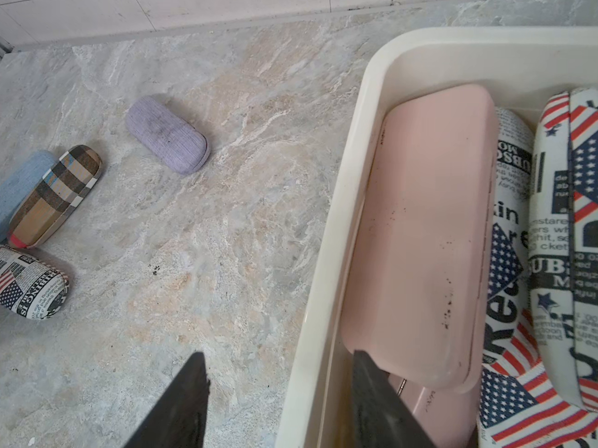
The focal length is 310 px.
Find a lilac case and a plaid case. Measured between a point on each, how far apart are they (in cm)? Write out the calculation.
Lilac case: pixel (167, 133), depth: about 42.9 cm
Plaid case: pixel (54, 195), depth: about 45.0 cm
Difference across the image: about 18.9 cm
Depth difference = 45.0 - 42.9 = 2.1 cm
Total distance = sqrt(difference across the image^2 + depth difference^2) = sqrt(18.9^2 + 2.1^2) = 19.0 cm
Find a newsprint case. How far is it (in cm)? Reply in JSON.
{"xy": [19, 288], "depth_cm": 39.6}
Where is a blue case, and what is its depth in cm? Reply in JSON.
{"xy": [9, 197], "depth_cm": 46.7}
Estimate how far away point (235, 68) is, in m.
0.494
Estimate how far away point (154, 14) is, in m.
0.544
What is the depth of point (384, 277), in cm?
17.6
